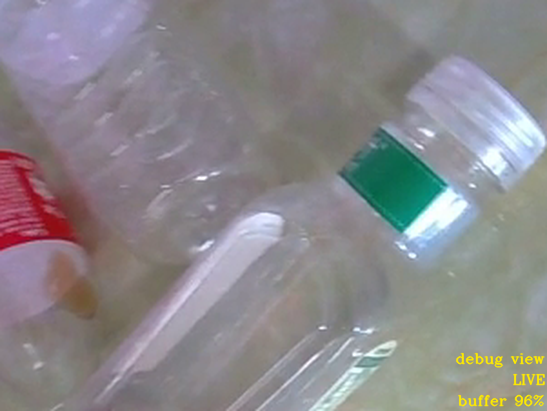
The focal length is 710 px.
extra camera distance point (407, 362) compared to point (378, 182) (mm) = 35
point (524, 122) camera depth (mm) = 199
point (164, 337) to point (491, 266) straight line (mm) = 109
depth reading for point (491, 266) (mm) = 232
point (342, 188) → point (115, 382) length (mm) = 96
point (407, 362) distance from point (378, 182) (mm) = 71
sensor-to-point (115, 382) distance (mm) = 224
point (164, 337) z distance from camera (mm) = 220
